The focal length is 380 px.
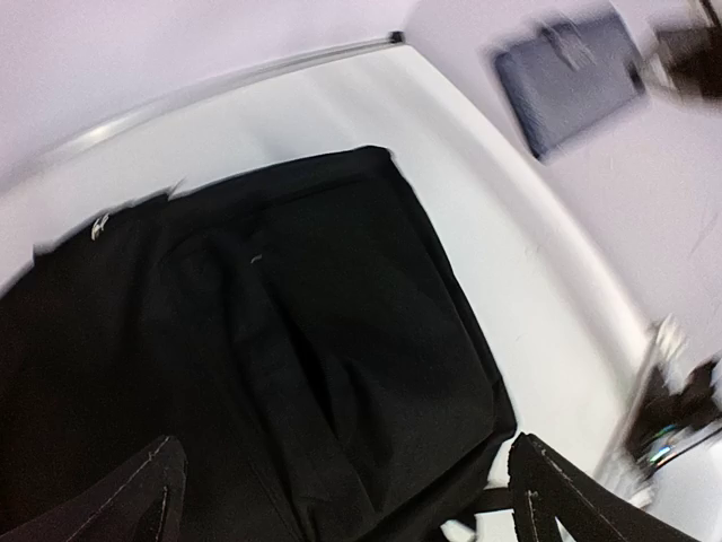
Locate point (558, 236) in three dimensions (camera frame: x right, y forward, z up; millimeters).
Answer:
(313, 522, 41)

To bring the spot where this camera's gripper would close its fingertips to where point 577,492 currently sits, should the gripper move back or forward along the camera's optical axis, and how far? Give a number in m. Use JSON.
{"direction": "back", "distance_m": 0.033}

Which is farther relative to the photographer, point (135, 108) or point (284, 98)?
point (284, 98)

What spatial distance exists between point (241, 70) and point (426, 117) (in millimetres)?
285

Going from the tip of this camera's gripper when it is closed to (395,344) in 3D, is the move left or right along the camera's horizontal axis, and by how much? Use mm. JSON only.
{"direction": "right", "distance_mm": 29}

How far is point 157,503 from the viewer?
77mm

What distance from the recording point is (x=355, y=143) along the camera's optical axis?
48.1 centimetres

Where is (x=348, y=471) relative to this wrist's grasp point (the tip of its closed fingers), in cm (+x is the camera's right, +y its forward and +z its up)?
(-0.2, 11.9, -7.5)

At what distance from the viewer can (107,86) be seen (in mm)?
350

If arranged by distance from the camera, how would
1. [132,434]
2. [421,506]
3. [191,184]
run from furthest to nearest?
1. [191,184]
2. [421,506]
3. [132,434]

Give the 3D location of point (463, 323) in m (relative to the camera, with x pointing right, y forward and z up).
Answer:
(0.086, 0.286, -0.046)

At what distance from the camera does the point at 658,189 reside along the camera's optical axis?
0.461 metres

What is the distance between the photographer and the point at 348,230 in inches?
10.87

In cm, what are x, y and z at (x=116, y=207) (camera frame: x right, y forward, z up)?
(-25.2, 35.7, 6.1)

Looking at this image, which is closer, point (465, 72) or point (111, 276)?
point (111, 276)

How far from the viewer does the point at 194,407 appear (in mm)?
213

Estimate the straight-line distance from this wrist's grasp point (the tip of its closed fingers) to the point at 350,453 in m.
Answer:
0.141

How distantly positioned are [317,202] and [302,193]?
0.013 meters

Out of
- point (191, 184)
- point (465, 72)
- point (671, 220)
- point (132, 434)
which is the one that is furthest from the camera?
point (465, 72)

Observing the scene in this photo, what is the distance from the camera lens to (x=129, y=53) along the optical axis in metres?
0.337

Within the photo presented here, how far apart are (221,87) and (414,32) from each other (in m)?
0.395

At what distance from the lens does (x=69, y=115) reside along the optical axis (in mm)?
337

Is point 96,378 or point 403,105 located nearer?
point 96,378

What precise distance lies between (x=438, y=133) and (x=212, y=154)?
0.321 metres

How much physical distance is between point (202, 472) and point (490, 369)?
0.736 ft

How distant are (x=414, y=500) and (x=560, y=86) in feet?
0.929

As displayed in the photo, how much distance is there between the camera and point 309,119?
48.1 centimetres
